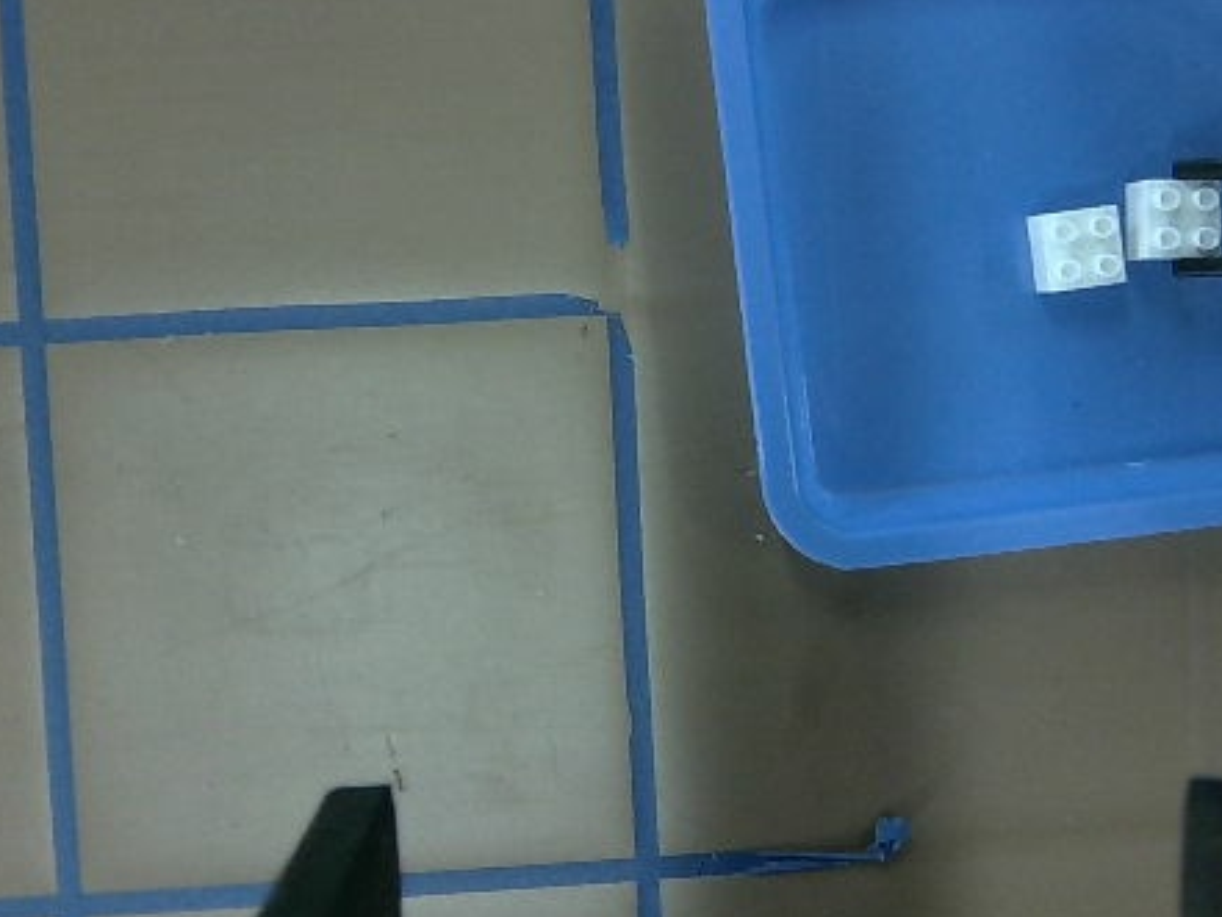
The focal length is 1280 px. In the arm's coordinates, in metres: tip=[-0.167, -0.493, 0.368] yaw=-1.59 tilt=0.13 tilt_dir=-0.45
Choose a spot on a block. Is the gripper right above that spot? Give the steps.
Block: pixel (1073, 245)
Going straight down, the gripper lands at: (684, 480)
Gap right in the image ≈ 0.158 m
Gap up in the image ≈ 0.094 m
Image right, in the arm's axes = (cos(yaw), sin(yaw)) = (cos(-1.59), sin(-1.59)) = (-0.019, -1.000)
Image up, in the arm's axes = (-sin(yaw), cos(yaw)) = (1.000, -0.019)
Move = gap right × image right + gap up × image up = 0.158 × (-0.019, -1.000) + 0.094 × (1.000, -0.019) = (0.091, -0.160) m
New position = tip + move = (-0.167, -0.493) + (0.091, -0.160) = (-0.076, -0.653) m
Distance to move = √(0.091² + (-0.160)²) = 0.184 m
Lined up (within 0.02 m)? 0.184 ≥ 0.02, so no
